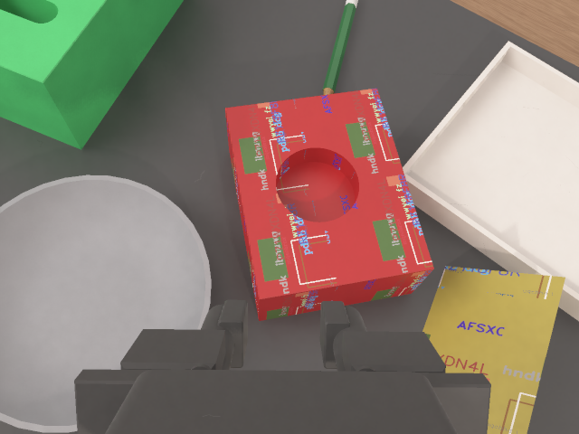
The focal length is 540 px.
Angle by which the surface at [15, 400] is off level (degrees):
49
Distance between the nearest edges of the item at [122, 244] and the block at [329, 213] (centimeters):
2
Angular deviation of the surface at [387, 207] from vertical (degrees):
90
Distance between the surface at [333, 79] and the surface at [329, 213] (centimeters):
11
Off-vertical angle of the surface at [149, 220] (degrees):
48
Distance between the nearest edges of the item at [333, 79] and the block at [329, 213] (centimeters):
2
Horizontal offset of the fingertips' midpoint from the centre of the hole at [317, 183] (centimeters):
10
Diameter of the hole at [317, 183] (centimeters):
5
